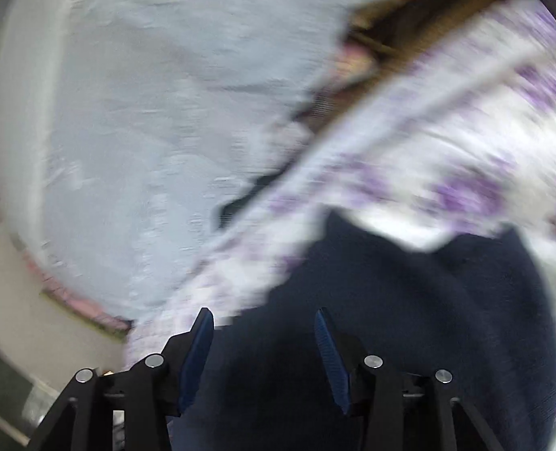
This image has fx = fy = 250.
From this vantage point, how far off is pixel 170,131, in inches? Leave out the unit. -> 16.2
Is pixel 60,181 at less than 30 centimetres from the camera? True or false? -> false
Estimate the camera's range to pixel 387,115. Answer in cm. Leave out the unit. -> 16.3
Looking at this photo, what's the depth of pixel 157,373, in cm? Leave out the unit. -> 6.5
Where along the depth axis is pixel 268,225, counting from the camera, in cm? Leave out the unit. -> 29.1
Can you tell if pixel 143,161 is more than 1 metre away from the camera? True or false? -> false
